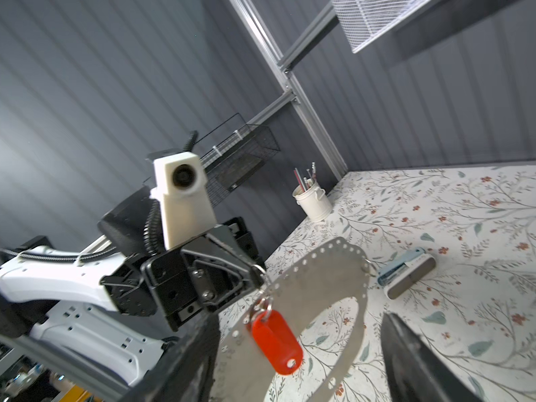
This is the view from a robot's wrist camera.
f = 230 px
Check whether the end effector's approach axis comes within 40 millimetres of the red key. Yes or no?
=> No
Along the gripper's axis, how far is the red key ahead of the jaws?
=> 28 millimetres
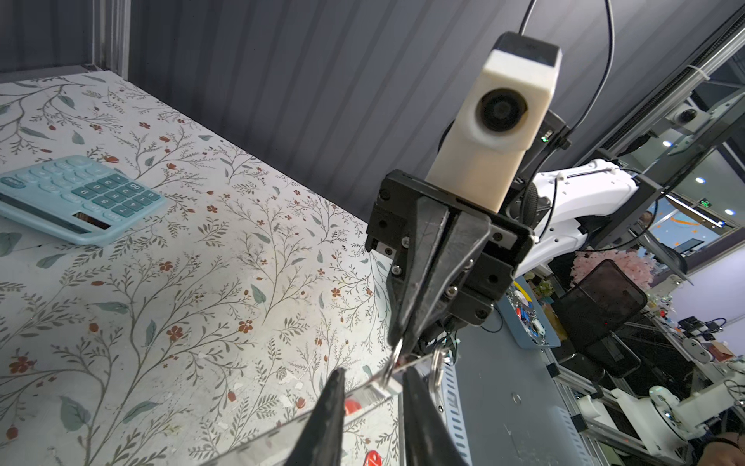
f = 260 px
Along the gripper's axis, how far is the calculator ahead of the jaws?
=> 235 millimetres
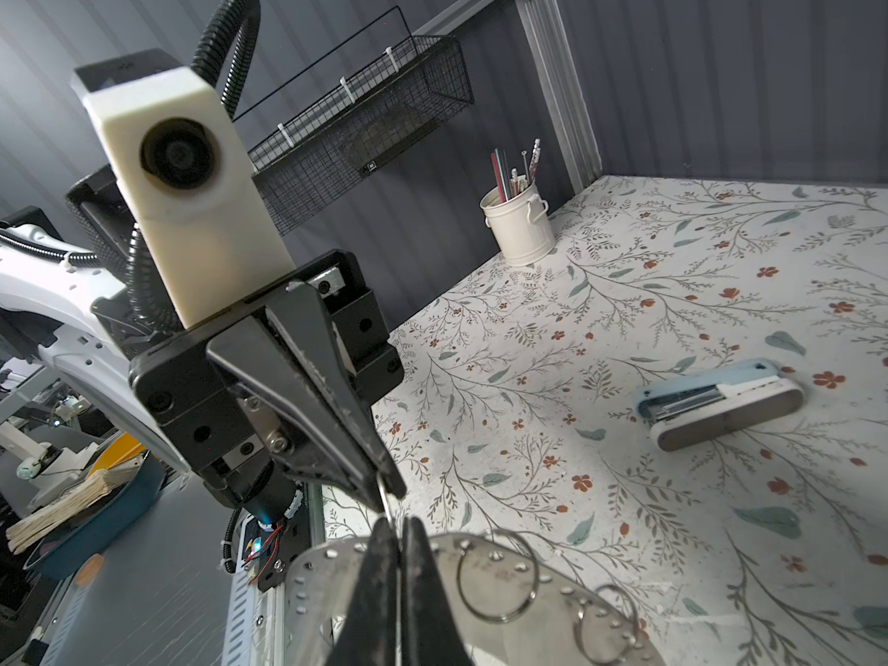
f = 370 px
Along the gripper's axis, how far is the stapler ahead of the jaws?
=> 178 millimetres
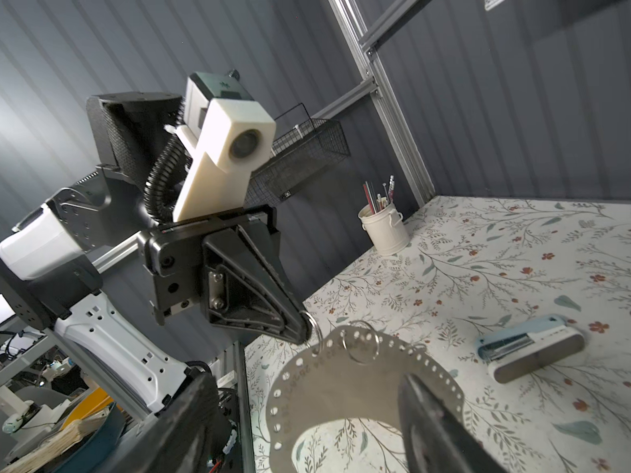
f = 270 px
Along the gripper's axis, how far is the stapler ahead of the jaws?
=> 161 millimetres
